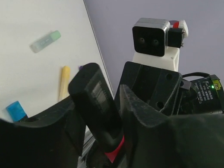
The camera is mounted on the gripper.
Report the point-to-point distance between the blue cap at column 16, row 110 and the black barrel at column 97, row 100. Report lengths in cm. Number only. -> 29.1
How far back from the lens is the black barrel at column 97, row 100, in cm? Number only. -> 10.1
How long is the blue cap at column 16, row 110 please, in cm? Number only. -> 3.5
